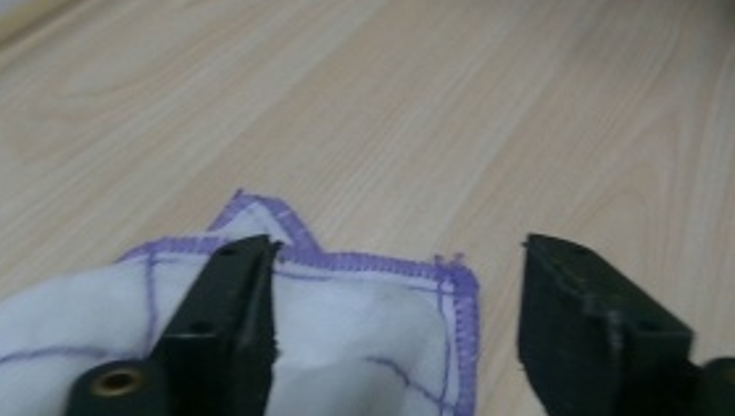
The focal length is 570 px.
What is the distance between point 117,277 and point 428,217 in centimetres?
9.6

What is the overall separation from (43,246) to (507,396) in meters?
0.143

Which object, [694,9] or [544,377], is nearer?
[544,377]

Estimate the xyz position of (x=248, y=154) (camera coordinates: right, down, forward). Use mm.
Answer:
(-41, -19, 199)

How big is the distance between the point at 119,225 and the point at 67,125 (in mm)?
53

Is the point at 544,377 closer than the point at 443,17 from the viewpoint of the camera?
Yes

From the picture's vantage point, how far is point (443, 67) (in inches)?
9.20

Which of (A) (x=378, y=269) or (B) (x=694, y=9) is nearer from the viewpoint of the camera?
(A) (x=378, y=269)

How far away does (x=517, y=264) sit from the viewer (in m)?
0.176

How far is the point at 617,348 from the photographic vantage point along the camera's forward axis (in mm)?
71

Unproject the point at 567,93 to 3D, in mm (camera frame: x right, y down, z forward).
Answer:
(78, -44, 227)

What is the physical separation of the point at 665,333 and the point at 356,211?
0.124m

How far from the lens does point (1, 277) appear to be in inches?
6.45

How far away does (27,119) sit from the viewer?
0.204 meters

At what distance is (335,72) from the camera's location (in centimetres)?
22.8

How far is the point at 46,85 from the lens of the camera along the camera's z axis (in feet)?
0.708

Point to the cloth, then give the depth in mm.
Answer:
(349, 356), 136 mm

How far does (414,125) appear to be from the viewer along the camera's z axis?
21.2cm
